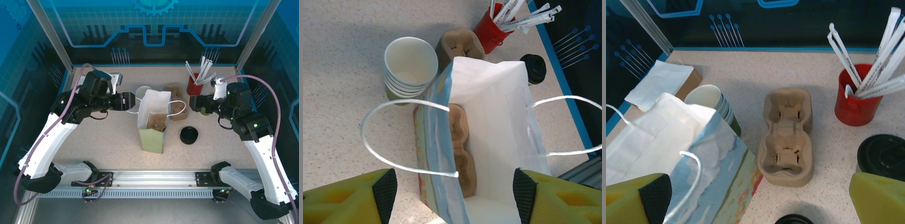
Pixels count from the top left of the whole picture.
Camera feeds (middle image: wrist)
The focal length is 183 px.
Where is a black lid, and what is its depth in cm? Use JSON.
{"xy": [534, 68], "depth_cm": 48.6}
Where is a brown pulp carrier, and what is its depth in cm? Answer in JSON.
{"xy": [461, 153], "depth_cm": 40.5}
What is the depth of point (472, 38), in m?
0.463
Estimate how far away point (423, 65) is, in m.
0.346
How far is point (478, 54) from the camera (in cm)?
46.3
